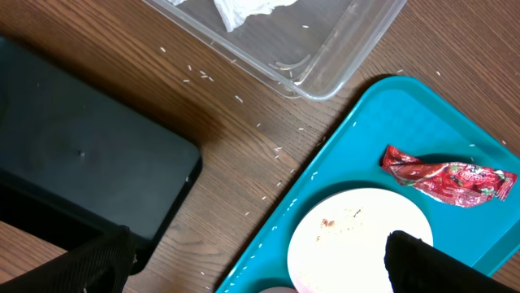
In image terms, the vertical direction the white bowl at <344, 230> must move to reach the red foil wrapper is up.
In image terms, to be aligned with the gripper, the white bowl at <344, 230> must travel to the left.
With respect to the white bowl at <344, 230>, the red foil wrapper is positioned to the right in the frame.
